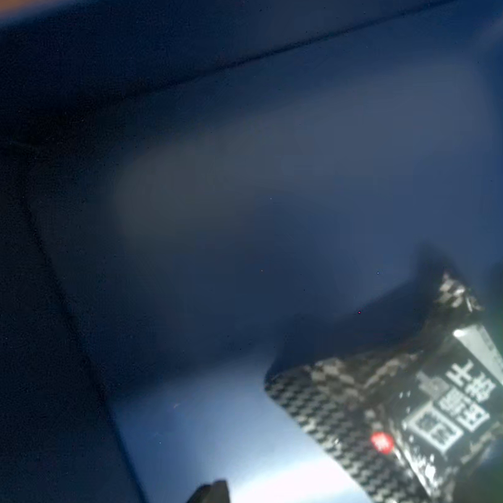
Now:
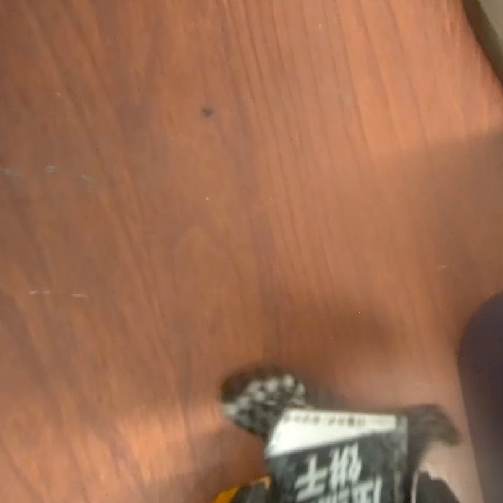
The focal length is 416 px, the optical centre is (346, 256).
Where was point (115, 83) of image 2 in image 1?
out of view
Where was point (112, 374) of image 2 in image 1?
out of view
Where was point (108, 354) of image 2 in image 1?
out of view
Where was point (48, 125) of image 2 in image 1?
out of view
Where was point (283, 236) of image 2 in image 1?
out of view
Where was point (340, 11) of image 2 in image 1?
out of view
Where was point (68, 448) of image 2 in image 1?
out of view
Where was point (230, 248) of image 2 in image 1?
out of view
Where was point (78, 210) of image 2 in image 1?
out of view
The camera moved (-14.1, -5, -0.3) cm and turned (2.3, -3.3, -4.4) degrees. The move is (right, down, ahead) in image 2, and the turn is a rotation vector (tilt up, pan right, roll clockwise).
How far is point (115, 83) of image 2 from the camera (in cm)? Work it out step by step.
Same point in image 1: out of view, so can't triangulate
Depth by eye ≈ 12.5 cm
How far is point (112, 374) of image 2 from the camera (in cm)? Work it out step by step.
Same point in image 1: out of view, so can't triangulate
Depth by eye ≈ 12.9 cm
